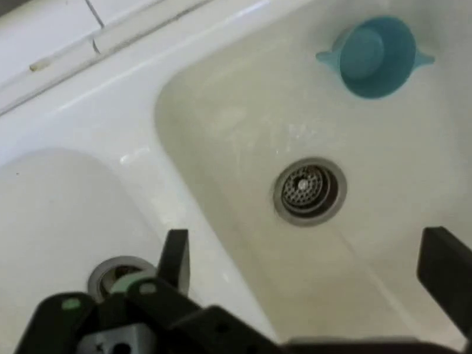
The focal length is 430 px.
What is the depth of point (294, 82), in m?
0.559
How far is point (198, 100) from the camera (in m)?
0.555
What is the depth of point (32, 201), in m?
0.587
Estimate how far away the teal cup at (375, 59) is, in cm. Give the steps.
Actual size ≈ 9.1 cm
Edge pixels: (352, 29), (398, 88)
Apparent size = √((398 - 352)² + (88 - 29)²) = 75 px
Depth = focal length × actual size / apparent size = 430 × 9.1 / 75 = 52.2 cm
